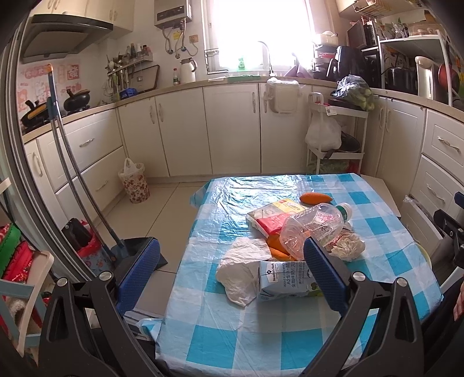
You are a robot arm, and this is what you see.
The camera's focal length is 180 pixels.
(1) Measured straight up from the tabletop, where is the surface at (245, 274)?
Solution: Approx. 16 mm
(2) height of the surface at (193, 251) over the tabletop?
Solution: Approx. 0 mm
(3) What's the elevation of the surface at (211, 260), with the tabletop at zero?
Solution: Approx. 0 mm
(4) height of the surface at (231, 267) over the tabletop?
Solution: Approx. 25 mm
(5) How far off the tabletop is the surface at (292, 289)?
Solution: Approx. 40 mm
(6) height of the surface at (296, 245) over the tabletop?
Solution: Approx. 51 mm
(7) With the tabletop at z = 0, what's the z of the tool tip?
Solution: Approx. 152 mm
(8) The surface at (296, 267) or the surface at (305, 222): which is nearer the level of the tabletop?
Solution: The surface at (296, 267)
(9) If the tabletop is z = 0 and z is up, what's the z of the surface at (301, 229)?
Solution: Approx. 74 mm
